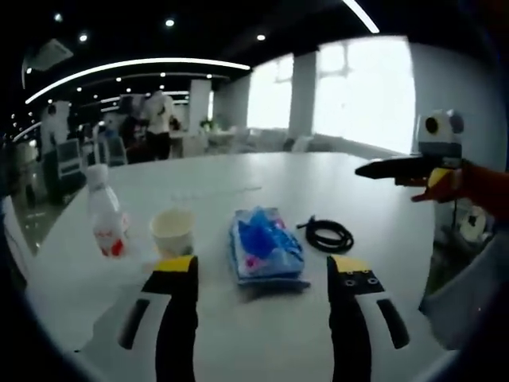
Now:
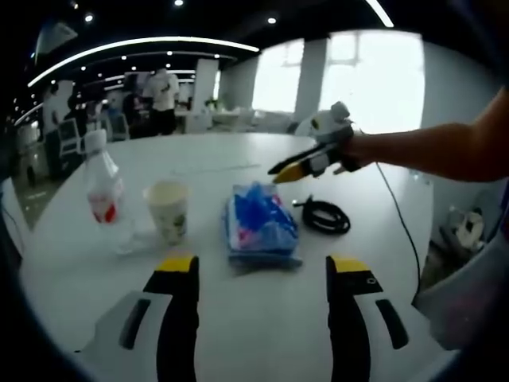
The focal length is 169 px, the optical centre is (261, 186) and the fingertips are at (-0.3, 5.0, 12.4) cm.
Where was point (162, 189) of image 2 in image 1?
[168, 220]
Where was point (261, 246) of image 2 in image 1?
[268, 271]
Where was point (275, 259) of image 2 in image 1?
[282, 283]
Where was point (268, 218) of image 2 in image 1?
[273, 243]
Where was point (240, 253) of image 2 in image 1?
[248, 280]
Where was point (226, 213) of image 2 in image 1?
[231, 240]
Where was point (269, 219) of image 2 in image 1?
[275, 244]
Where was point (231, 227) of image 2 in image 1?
[237, 254]
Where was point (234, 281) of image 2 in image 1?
[242, 307]
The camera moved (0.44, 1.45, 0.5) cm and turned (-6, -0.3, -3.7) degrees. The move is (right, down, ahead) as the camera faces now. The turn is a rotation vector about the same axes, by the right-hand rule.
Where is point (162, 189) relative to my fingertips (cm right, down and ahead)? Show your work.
In image 1: (168, 220)
Lens distortion: too large to triangulate
Estimated depth: about 22.7 cm
Right of the camera: about -15.1 cm
Down from the camera: about 0.4 cm
From the fingertips = (right, down, depth) - fingertips = (-15.1, 0.4, 22.7) - (-0.3, 5.0, 12.4) = (-14.8, -4.6, 10.3) cm
Would the fingertips close on that exact spot? no
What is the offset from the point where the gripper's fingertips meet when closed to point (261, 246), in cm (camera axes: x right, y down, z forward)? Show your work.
In image 1: (268, 271)
Lens distortion: small
Without the rotation = (268, 271) rotated by (6, 0.3, 3.7) degrees = (264, 250)
Parallax in y = 250 - 246 = 4 px, too small to triangulate
Estimated depth: about 21.5 cm
Right of the camera: about 0.0 cm
Down from the camera: about 7.9 cm
From the fingertips = (right, down, depth) - fingertips = (0.0, 7.9, 21.5) - (-0.3, 5.0, 12.4) = (0.3, 2.9, 9.1) cm
Would the fingertips close on that exact spot? no
